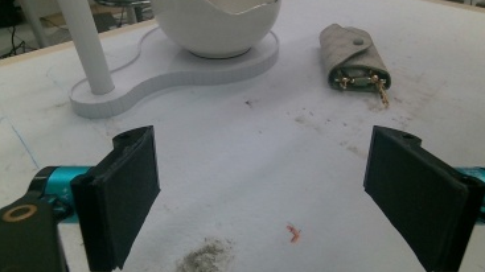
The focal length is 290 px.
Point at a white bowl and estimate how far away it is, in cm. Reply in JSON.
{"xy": [216, 17], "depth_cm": 25.4}
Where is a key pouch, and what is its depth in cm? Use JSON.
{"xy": [352, 60], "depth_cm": 28.3}
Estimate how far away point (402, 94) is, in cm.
28.6
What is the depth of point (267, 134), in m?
0.235
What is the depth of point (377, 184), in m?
0.102
